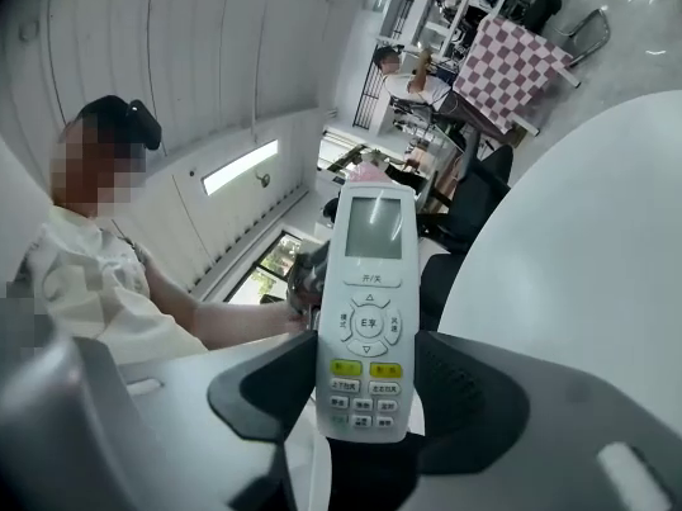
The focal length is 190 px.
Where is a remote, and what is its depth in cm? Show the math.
Location: (370, 301)
Edge pixels: (321, 309), (419, 311)
Span in the image = √((419 − 321)² + (311 − 309)²) = 98 px
True span ≈ 5.2 cm
Depth = focal length × true span ÷ span in the image = 190 × 5.2 ÷ 98 = 10.1 cm
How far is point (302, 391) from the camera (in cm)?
7.8
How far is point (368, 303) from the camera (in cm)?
9.7
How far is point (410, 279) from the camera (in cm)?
10.0
